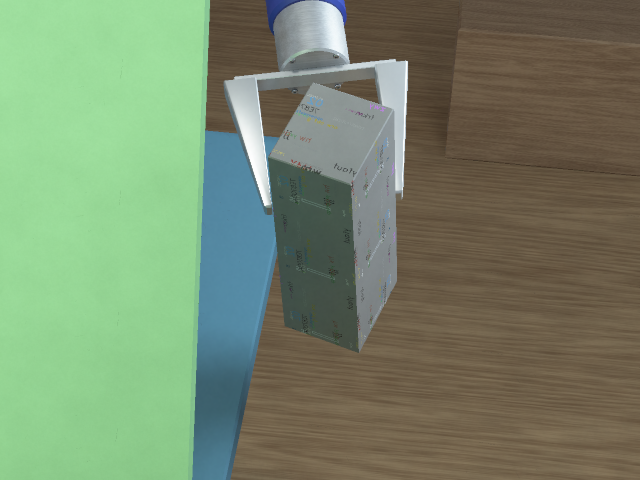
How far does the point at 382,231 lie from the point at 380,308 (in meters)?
0.092

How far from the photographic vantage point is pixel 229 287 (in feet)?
5.546

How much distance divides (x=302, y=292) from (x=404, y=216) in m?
1.966

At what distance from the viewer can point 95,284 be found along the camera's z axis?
102.3cm

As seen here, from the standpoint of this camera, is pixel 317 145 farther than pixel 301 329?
No

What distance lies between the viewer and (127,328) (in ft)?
3.394

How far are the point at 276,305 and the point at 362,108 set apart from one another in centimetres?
179.5

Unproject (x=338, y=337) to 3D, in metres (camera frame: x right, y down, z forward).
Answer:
(0.014, 0.074, 1.534)

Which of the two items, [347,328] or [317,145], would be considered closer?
[317,145]

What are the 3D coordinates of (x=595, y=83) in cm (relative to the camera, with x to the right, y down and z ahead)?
(48.6, -27.6, 355.8)

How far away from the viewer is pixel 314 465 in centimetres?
283.0

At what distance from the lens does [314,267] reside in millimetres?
1471

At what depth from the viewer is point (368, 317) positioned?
5.022 ft

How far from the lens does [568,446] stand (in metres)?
2.907

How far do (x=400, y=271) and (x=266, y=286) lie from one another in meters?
1.614

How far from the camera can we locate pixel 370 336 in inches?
123.15

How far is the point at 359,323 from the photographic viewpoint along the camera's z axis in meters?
1.511

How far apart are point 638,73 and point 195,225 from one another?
2.631 m

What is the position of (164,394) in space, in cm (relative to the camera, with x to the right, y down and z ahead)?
(-8.1, 8.1, 105.3)

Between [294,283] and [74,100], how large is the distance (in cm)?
54.7

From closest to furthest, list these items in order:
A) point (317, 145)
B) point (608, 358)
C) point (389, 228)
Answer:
1. point (317, 145)
2. point (389, 228)
3. point (608, 358)

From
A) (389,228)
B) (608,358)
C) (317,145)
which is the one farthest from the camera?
(608,358)

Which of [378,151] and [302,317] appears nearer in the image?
[378,151]
